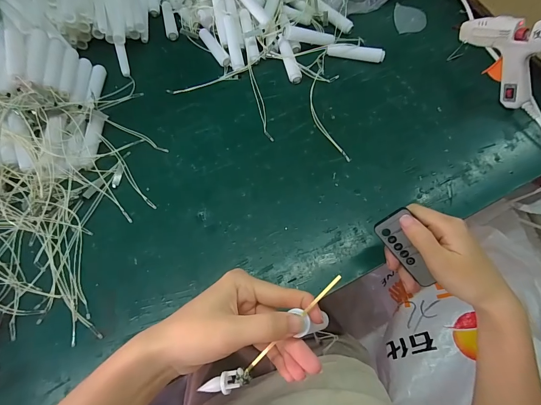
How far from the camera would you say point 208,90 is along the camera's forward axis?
46.7cm

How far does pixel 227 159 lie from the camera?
1.341 feet

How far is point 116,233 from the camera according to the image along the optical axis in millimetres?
365

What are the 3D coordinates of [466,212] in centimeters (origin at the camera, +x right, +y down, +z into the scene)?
(24.9, 1.3, 38.0)

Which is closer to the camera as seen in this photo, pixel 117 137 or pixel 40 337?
pixel 40 337

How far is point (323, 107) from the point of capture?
1.476 ft

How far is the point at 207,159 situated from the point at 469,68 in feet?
1.434

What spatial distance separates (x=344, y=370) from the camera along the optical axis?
50.2cm

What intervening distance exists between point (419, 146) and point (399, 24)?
0.270 meters

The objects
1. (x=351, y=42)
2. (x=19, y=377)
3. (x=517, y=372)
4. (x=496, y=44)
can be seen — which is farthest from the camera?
(x=351, y=42)

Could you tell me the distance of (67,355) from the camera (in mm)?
309

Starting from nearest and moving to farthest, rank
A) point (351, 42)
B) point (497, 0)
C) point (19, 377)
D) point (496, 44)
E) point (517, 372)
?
point (517, 372)
point (19, 377)
point (496, 44)
point (351, 42)
point (497, 0)

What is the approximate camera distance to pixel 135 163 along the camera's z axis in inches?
16.06

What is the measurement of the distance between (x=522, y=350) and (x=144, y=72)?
0.585 meters

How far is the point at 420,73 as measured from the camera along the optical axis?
48.0cm

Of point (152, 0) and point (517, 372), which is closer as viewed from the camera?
point (517, 372)

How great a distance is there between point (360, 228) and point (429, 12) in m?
0.463

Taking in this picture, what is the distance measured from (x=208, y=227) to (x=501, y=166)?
15.68 inches

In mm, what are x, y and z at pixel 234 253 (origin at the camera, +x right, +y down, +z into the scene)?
(-43, 61, 351)

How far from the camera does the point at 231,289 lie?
9.01 inches

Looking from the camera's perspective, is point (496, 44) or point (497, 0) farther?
point (497, 0)

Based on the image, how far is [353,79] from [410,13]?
0.690 ft

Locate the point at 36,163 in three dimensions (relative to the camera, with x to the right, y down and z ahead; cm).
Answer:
(-28.7, -4.8, 36.6)
